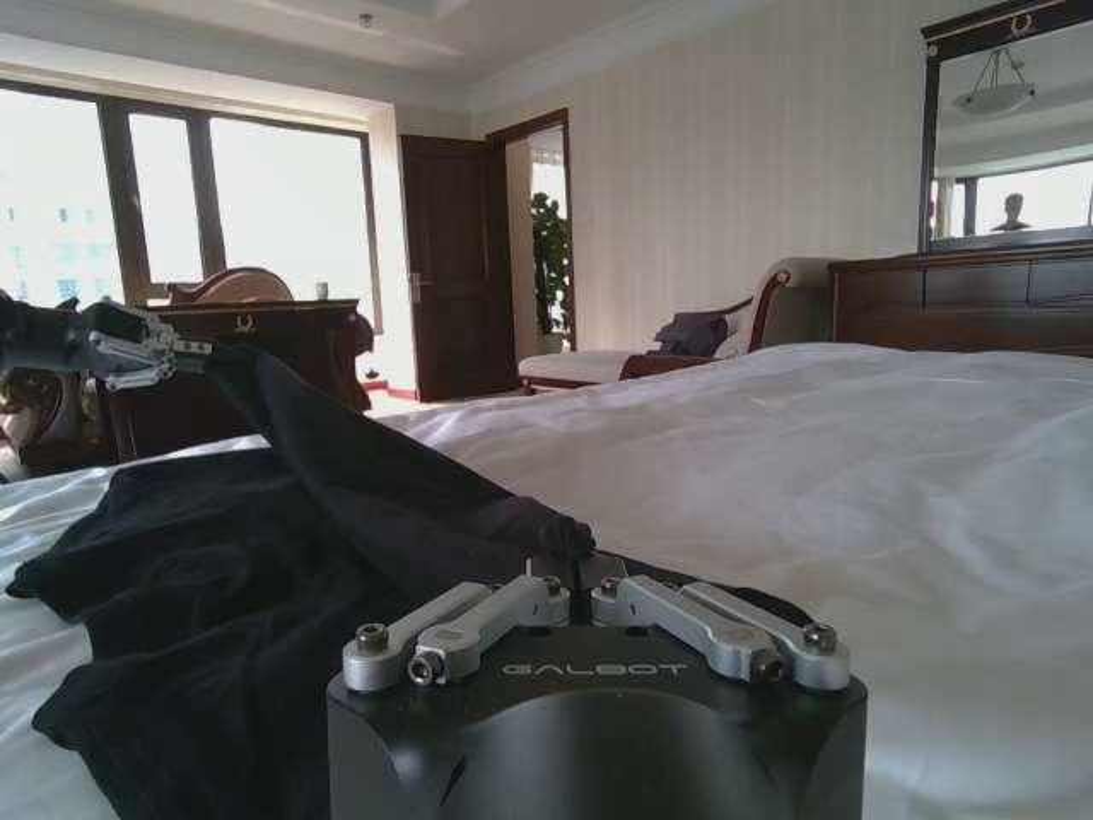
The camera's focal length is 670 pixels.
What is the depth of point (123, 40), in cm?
382.6
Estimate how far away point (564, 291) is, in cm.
548.0
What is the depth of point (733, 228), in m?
3.803
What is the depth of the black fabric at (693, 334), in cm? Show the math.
Physical span ≈ 38.4 cm
Edges: (656, 334), (726, 334)
Apparent span = 726 − 656 = 70 px
Distance = focal length × physical span / apparent span = 670 × 38.4 / 70 = 367.5 cm
